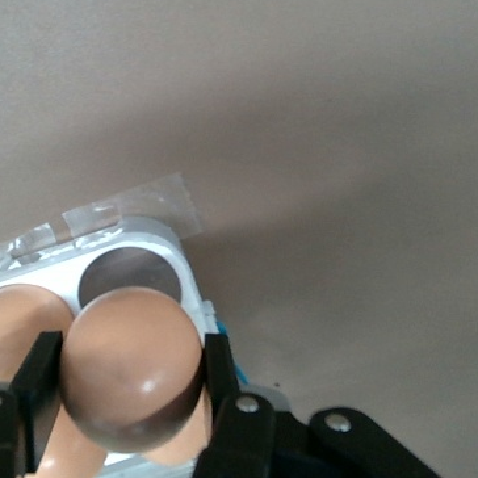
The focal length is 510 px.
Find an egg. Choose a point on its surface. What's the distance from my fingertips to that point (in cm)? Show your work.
Where the fingertips would meet: pixel (135, 361), depth ≈ 16.4 cm
Egg: pixel (131, 381), depth ≈ 13.6 cm
Ahead = object depth - fingertip depth = 13.6 - 16.4 = -2.8 cm
Right of the fingertips ≈ 0.1 cm
Down from the fingertips ≈ -0.5 cm
Total distance = sqrt(ahead^2 + right^2 + down^2) = sqrt((-2.8)^2 + 0.1^2 + (-0.5)^2) = 2.8 cm
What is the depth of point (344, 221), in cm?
23.8
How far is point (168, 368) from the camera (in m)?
0.14
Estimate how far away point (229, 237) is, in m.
0.24
